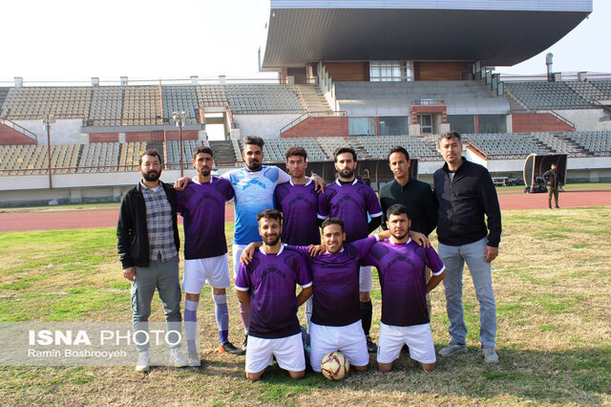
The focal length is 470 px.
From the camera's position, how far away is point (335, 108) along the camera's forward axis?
148 ft

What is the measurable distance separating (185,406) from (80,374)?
1.51 meters

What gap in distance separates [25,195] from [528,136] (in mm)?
42633

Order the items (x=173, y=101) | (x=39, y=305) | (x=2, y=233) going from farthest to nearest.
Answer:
(x=173, y=101), (x=2, y=233), (x=39, y=305)

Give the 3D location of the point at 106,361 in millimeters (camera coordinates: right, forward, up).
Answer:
(-2223, 5270, -1764)

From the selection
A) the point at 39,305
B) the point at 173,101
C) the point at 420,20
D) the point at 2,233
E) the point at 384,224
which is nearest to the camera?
the point at 384,224

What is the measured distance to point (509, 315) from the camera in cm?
624

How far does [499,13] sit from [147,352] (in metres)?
43.6

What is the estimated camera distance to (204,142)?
4125cm

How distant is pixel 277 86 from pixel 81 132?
19705mm

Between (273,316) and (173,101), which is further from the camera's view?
(173,101)

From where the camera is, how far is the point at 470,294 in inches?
289

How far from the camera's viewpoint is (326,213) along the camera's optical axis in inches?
217

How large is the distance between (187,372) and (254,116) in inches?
1596

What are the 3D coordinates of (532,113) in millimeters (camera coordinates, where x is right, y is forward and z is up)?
(21891, 45562, 8710)

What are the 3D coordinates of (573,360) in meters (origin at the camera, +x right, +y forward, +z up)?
(2.72, 4.79, -1.60)

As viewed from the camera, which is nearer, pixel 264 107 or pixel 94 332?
pixel 94 332

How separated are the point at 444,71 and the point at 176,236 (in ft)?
163

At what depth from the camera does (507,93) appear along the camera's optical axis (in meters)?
49.6

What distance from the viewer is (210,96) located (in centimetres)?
4897

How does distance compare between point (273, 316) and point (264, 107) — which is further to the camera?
point (264, 107)

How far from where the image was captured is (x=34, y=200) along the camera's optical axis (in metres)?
36.0

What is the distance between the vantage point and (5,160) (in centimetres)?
3716
